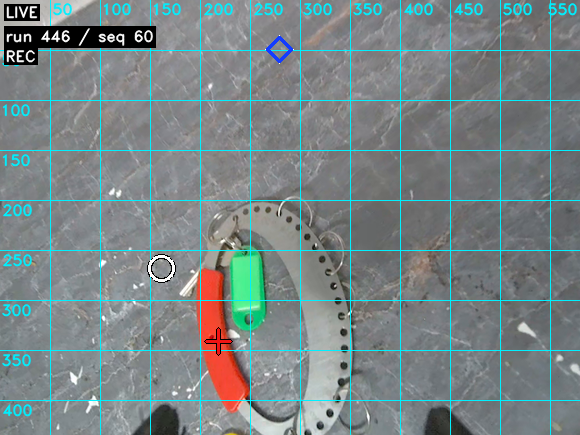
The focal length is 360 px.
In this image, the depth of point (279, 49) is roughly 11 inches.
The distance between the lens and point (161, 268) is 10 inches.
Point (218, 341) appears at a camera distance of 9 inches.
